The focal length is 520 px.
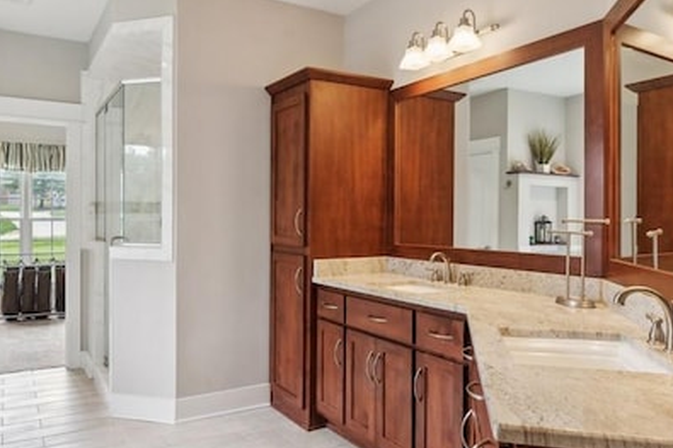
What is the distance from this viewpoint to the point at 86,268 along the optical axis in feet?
14.3

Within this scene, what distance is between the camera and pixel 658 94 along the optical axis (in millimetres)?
1924

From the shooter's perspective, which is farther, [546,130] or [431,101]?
[431,101]

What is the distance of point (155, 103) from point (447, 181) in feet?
6.41

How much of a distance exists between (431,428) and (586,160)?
1366 millimetres

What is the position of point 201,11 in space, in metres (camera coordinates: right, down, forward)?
(-0.88, -1.38, 3.32)

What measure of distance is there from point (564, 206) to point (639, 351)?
92 cm

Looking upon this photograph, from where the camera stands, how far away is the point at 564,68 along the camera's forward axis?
2482 millimetres

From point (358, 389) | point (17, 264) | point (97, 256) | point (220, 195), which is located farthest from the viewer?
point (17, 264)

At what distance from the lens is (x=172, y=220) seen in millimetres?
3217

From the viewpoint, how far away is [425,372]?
2.38 metres

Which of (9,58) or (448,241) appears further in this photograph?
(9,58)

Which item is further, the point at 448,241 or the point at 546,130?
the point at 448,241

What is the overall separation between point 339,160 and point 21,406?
9.02 feet

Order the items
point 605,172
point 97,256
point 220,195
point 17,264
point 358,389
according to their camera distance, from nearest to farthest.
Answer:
point 605,172 → point 358,389 → point 220,195 → point 97,256 → point 17,264

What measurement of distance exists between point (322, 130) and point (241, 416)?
191 centimetres

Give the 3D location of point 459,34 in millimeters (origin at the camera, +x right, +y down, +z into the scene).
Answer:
(666, -1037, 2881)

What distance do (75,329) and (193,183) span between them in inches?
83.5

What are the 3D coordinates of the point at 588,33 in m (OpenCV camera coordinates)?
(1.10, -0.84, 2.35)

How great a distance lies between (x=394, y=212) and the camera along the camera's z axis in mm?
3450

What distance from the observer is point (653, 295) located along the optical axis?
157cm

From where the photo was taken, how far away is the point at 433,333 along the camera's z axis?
234cm

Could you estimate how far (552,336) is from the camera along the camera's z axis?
1.86m
